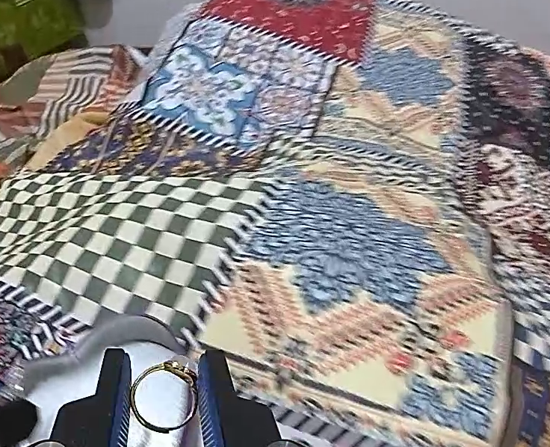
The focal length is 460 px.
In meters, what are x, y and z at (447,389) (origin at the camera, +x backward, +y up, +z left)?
(-0.214, -0.080, -0.092)

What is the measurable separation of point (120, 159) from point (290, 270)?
0.287m

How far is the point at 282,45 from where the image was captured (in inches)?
23.36

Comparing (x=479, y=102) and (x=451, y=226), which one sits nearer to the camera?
(x=451, y=226)

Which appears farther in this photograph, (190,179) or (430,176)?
(430,176)

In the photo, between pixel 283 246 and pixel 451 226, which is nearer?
pixel 283 246

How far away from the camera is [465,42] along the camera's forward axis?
0.614 meters

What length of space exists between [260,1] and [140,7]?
1113 millimetres

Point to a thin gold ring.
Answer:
(164, 399)

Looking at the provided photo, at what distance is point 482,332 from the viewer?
24.4 cm

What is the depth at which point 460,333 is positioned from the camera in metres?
0.244

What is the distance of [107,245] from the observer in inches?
11.08

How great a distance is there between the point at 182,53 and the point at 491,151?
15.67 inches

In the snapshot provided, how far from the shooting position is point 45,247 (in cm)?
28.4

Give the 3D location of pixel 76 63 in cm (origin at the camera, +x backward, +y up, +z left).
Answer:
(-96.8, 38.7, 44.7)

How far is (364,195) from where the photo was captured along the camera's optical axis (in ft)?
1.171

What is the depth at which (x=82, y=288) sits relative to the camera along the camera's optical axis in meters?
0.265

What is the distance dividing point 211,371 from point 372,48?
1.955 feet
